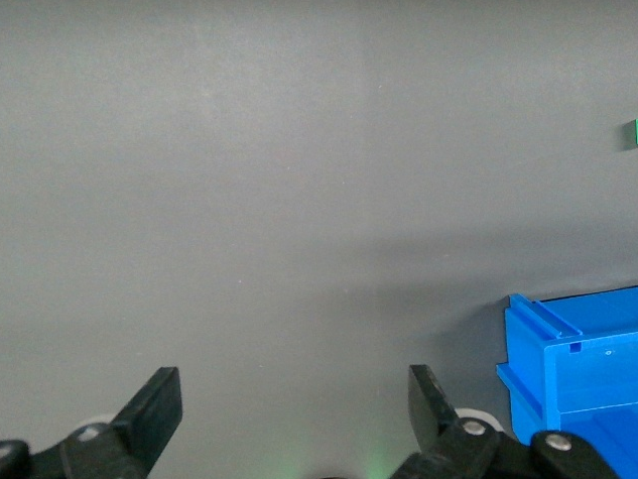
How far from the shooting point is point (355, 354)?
61.5cm

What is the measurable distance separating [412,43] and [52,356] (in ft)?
2.35

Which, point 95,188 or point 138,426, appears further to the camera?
point 95,188

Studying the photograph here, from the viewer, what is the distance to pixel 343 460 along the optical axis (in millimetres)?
662

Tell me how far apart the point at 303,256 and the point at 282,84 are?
0.24m

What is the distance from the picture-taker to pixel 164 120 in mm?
537

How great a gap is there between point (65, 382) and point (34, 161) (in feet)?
1.16

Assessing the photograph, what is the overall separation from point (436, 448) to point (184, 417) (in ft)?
2.15

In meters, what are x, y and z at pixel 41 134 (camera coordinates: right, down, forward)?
(-0.386, -0.146, 0.543)

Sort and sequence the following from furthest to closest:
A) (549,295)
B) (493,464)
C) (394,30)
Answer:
(549,295), (394,30), (493,464)

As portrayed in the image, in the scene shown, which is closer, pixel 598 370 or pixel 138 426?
pixel 138 426

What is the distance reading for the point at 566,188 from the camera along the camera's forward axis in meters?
0.55

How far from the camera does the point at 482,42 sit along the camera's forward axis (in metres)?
0.51

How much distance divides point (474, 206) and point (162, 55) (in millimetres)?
474

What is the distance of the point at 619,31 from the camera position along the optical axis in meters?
0.50

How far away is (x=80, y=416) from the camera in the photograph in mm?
647

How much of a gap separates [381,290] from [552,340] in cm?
23.0

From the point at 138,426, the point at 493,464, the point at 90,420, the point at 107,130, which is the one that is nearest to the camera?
the point at 493,464

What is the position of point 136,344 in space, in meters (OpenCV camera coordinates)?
(-0.290, 0.167, 0.616)

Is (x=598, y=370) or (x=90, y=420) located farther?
(x=90, y=420)

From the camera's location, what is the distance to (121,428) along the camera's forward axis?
0.11 meters

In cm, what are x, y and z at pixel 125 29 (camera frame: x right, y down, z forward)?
(-25.3, -27.4, 51.1)

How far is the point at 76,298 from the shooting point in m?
0.60
